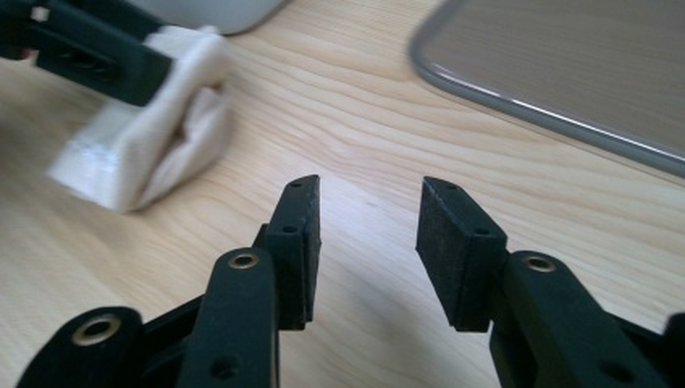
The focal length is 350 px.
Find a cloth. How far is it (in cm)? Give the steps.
Location: (146, 146)
Edges: (101, 204), (225, 41)
Apparent size = sqrt((225 - 101)^2 + (204 - 41)^2) = 205 px
Physical size ≈ 8.6 cm
Distance from the camera = focal length * physical size / apparent size = 350 * 8.6 / 205 = 14.7 cm
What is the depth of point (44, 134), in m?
0.189
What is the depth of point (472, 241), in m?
0.069
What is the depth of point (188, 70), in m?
0.141
